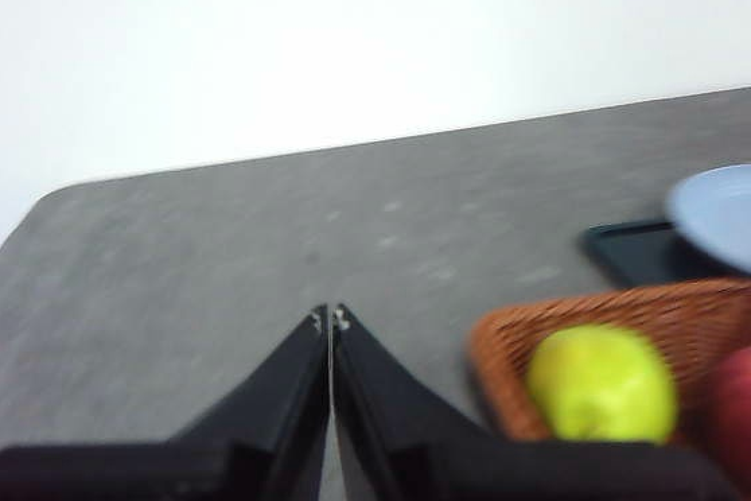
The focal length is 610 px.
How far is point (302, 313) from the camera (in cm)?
50.7
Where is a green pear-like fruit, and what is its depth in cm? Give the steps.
Location: (600, 384)
Edges: (526, 381), (675, 385)
Apparent size = √((675 − 526)² + (385 − 381)²) = 149 px
True size ≈ 7.4 cm
Depth = focal length × true size ÷ apparent size = 610 × 7.4 ÷ 149 = 30.3 cm
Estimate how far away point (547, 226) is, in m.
0.579
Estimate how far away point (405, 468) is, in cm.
6.7
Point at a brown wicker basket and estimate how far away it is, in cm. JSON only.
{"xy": [617, 317], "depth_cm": 38.0}
